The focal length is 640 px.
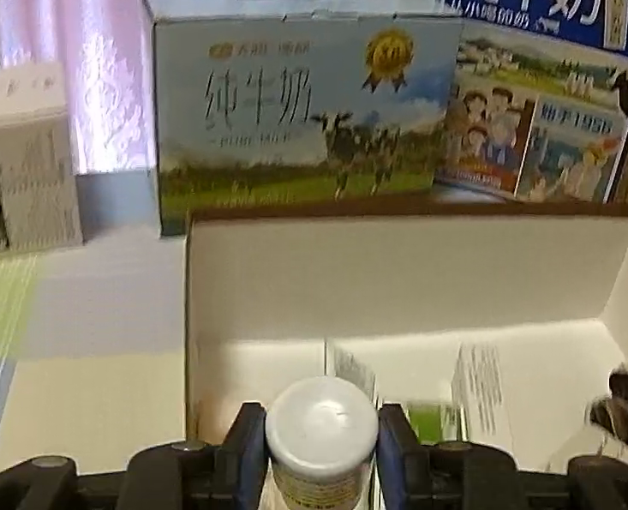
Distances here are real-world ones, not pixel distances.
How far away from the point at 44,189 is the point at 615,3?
54.5cm

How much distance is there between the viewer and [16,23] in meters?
1.282

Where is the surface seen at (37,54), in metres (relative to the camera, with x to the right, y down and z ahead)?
(-0.639, -0.464, 1.335)

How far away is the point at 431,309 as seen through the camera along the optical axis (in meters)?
0.473

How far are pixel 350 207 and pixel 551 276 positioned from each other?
17.5cm

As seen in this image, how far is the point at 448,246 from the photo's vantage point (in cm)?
44.3

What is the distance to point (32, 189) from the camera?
501 mm

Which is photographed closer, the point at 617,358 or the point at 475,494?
the point at 475,494

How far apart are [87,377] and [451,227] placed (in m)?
0.275

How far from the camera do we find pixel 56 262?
0.529 meters

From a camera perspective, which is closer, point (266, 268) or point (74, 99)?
point (266, 268)

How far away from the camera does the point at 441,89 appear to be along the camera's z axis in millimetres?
578

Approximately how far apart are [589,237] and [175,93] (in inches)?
13.50

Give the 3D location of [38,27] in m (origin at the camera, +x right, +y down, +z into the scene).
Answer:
(-0.628, -0.518, 1.305)

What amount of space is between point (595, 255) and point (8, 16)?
1326 mm

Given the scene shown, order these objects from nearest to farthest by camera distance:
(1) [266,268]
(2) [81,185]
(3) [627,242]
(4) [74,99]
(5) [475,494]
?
(5) [475,494] < (1) [266,268] < (3) [627,242] < (2) [81,185] < (4) [74,99]

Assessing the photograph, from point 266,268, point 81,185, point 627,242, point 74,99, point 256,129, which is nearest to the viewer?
point 266,268

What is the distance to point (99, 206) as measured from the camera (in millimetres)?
609

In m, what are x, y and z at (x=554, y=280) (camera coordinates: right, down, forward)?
(0.188, 0.020, 0.477)

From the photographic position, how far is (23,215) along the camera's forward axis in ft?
1.674

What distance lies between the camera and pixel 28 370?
16.71 inches

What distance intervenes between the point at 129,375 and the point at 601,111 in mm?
501
